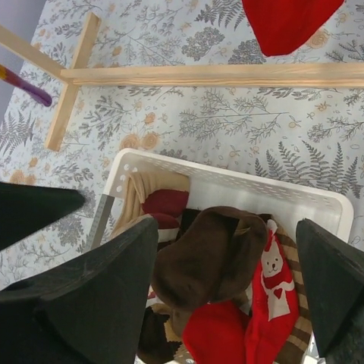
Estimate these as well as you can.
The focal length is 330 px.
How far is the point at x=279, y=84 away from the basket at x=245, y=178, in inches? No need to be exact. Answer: 6 inches
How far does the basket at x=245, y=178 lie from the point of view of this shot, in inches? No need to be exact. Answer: 13 inches
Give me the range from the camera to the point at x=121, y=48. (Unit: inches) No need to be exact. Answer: 24 inches
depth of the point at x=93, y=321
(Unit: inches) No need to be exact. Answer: 3 inches
